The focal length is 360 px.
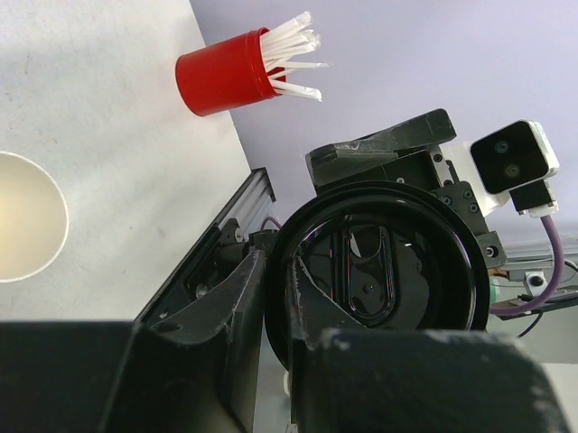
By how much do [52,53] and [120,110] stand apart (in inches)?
3.74

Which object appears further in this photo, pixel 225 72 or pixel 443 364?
pixel 225 72

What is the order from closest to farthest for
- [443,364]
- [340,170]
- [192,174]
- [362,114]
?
[443,364], [340,170], [192,174], [362,114]

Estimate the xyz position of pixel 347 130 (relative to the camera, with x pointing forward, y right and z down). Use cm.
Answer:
(75.5, 12.8, -19.2)

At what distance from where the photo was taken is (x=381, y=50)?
65.6 centimetres

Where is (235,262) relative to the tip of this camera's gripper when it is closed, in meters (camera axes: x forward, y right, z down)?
(0.430, -0.079, 0.051)

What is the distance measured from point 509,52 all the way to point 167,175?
0.612 meters

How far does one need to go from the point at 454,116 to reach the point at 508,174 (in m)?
0.504

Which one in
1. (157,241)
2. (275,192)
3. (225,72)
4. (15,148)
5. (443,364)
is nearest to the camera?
(443,364)

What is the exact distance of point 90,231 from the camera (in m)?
0.394

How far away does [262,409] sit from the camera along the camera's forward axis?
0.707 metres

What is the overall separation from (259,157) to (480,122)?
0.466 m

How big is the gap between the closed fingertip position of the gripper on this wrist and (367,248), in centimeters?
4.4

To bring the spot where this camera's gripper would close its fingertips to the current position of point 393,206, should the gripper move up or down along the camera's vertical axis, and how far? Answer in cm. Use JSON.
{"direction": "up", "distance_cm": 2.3}

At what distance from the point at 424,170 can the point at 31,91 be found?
37.8cm

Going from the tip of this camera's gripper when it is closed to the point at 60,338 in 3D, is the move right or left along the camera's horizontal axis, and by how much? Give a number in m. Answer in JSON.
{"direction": "left", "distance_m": 0.016}

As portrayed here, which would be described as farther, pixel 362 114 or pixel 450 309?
pixel 362 114

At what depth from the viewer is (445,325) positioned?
5.85 inches

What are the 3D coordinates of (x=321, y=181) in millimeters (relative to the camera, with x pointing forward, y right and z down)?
(224, 22, -24)

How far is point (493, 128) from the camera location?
0.682 m

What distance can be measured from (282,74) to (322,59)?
0.439 feet

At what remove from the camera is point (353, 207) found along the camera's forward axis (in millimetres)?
147

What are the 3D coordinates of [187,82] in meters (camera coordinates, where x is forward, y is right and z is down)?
(0.569, -0.161, -0.223)

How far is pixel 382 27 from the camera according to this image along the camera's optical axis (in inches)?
25.02

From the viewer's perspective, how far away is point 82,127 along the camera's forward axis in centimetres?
40.0

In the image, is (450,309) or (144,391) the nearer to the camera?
(144,391)

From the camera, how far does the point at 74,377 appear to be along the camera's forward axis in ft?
0.099
